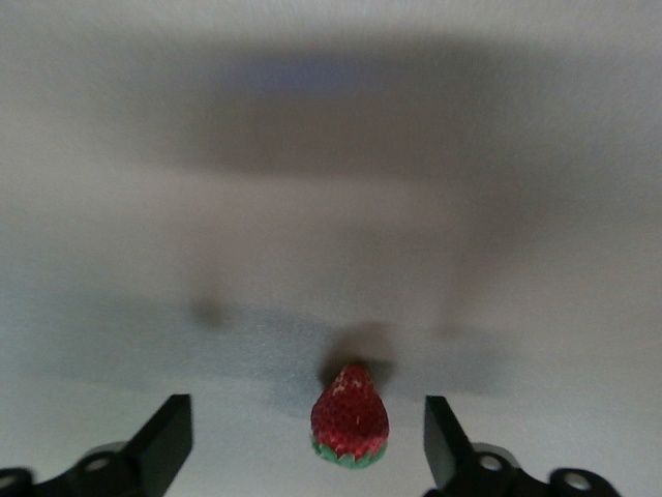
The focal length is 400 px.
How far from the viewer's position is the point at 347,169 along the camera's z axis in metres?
0.12

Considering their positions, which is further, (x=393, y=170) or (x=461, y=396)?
(x=461, y=396)

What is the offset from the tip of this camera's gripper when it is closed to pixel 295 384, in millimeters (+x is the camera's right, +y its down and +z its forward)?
(-6, -8, 0)

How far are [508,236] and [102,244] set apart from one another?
0.13 metres

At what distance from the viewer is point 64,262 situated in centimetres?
13.7

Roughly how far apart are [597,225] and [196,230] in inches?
4.96

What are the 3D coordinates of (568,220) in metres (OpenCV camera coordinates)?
(0.072, -0.010, 0.123)

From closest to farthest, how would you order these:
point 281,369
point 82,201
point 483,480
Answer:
1. point 483,480
2. point 82,201
3. point 281,369

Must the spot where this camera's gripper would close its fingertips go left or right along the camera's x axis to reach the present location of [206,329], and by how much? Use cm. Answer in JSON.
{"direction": "left", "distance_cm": 3.8}

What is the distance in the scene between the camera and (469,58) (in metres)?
0.10

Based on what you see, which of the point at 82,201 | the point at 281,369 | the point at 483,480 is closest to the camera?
the point at 483,480

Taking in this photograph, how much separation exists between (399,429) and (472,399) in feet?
0.12

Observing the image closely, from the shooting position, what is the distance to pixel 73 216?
0.13 meters

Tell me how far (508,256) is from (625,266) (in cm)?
3.9

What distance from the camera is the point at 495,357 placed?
6.04 inches

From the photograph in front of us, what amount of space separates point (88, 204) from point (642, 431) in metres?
0.24

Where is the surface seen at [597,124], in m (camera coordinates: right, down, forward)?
(0.071, -0.035, 0.108)

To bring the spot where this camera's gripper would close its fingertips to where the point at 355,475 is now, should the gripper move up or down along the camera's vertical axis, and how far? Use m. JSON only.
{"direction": "down", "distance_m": 0.048}

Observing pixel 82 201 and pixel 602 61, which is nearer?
pixel 602 61

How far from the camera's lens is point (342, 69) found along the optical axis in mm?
103

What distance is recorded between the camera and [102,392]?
0.563ft

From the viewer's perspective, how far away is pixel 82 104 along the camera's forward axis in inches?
4.30

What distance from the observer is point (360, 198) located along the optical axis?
12.1 centimetres

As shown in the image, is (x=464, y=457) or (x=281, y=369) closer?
(x=464, y=457)

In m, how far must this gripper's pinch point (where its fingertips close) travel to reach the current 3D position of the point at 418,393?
0.04

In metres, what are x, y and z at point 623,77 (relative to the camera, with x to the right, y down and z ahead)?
(0.074, -0.045, 0.102)
